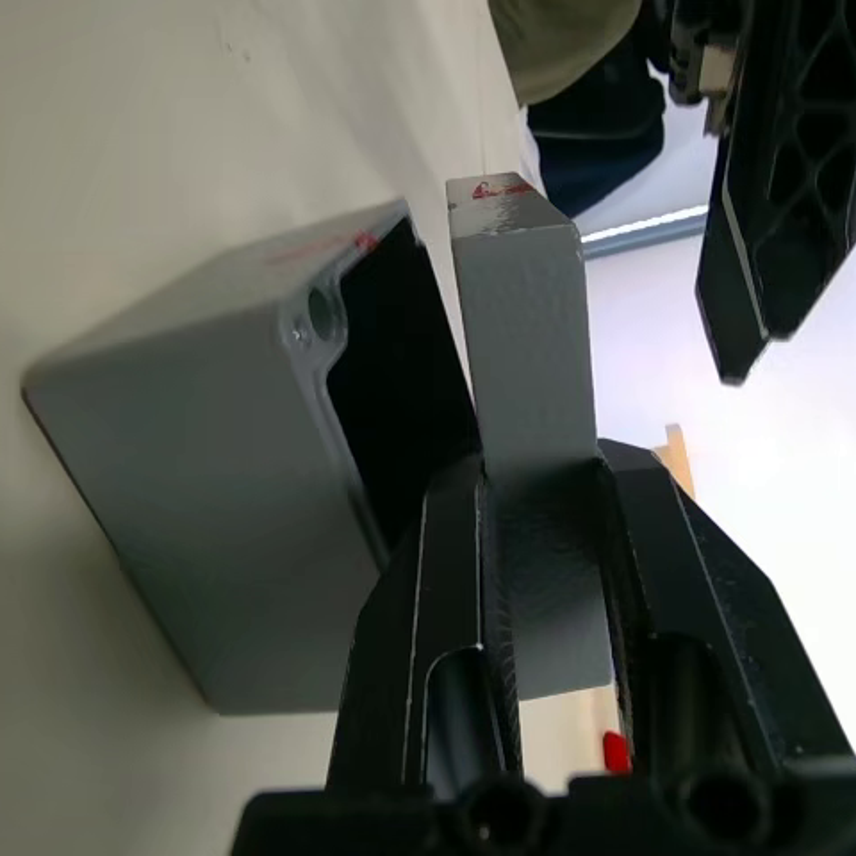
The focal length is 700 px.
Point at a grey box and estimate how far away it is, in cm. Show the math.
Position in the image: (519, 259)
Edges: (481, 440), (594, 424)
Apparent size = √((594 − 481)² + (440 − 424)²) = 114 px
Actual size ≈ 1.4 cm
Distance from the camera = focal length × actual size ÷ apparent size = 700 × 1.4 ÷ 114 = 8.6 cm
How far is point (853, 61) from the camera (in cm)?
11.9
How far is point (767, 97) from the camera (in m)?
0.124
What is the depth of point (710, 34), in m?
0.155
